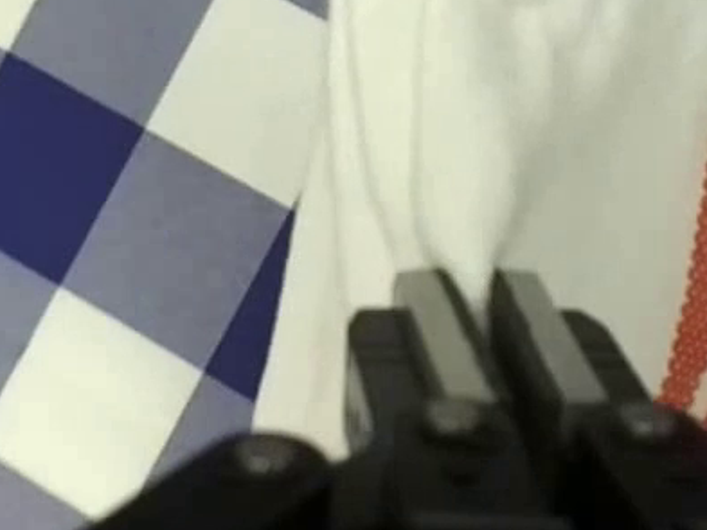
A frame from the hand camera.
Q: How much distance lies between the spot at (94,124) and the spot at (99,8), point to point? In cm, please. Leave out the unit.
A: 2.9
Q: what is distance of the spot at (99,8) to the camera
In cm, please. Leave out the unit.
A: 31.6
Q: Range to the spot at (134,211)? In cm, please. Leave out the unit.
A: 31.4
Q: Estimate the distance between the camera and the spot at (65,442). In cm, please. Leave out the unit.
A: 31.3
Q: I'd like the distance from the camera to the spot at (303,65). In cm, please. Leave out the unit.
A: 31.2
